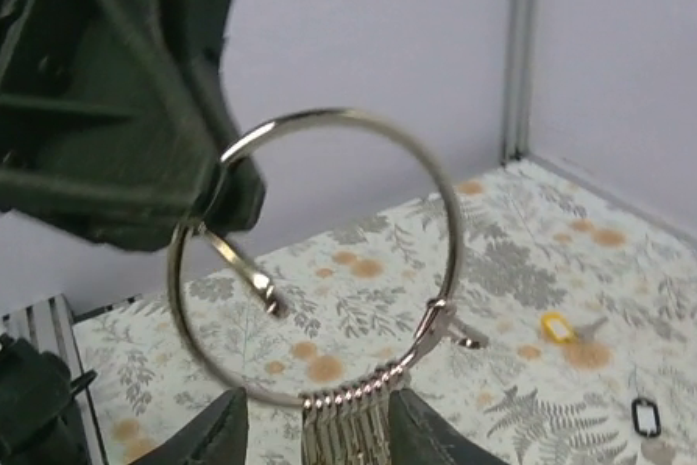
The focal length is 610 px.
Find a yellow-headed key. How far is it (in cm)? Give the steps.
Position in the image: (559, 326)
Endpoints: (543, 314), (570, 342)
Apparent span = √((570 − 543)² + (342 − 314)²) = 39 px
Physical span ≈ 4.3 cm
Depth = focal length × physical span ÷ apparent span = 610 × 4.3 ÷ 39 = 67.3 cm
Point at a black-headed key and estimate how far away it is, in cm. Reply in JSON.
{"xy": [647, 420], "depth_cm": 53.9}
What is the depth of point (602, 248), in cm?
74.4
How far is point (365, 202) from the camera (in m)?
0.938
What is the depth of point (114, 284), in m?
0.837
